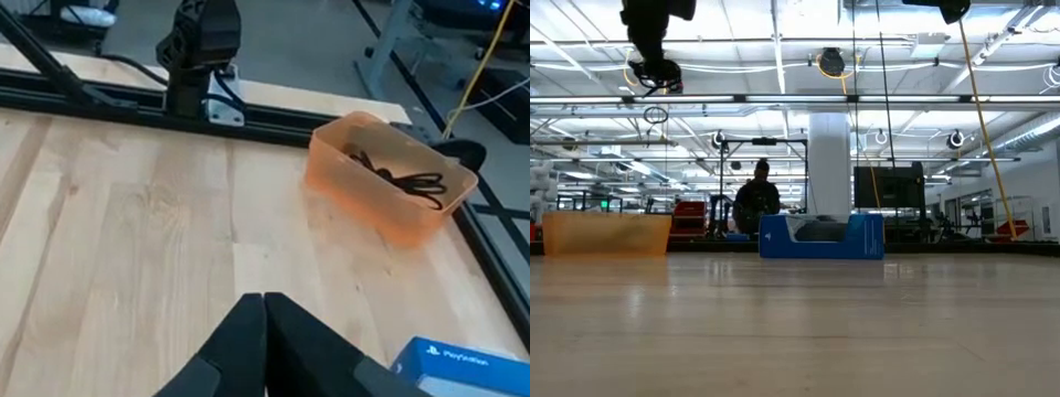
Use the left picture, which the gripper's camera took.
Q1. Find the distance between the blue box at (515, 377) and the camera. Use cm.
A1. Roughly 40 cm

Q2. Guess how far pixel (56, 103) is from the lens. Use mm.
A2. Roughly 634 mm

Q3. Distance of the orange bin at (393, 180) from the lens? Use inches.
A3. Roughly 25 in

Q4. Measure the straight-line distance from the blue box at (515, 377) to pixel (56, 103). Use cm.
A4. Roughly 59 cm

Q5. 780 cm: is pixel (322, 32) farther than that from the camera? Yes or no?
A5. No

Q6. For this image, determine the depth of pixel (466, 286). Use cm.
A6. Roughly 58 cm

